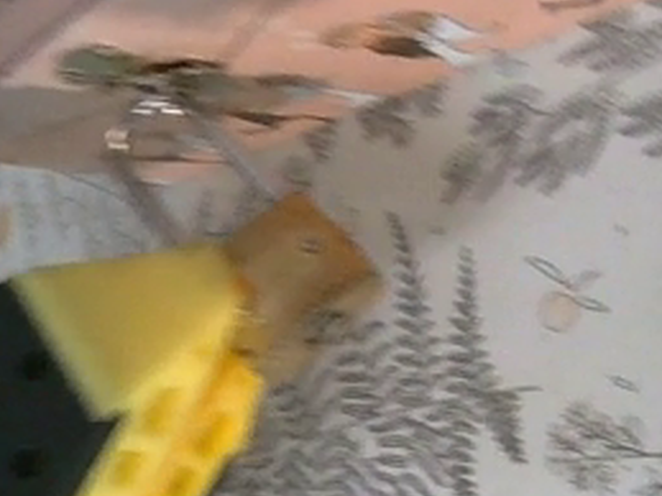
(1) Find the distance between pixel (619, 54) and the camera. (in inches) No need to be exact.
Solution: Estimated at 8 inches.
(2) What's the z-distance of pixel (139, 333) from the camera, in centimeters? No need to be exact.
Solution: Depth: 18 centimeters.
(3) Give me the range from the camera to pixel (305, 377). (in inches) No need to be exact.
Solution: Close to 11 inches.
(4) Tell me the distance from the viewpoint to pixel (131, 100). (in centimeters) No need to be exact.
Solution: Pixel (131, 100) sits about 24 centimeters away.
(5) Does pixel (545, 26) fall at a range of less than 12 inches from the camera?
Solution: yes
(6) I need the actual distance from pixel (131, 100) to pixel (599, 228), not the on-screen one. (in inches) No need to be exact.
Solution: It's about 4 inches.
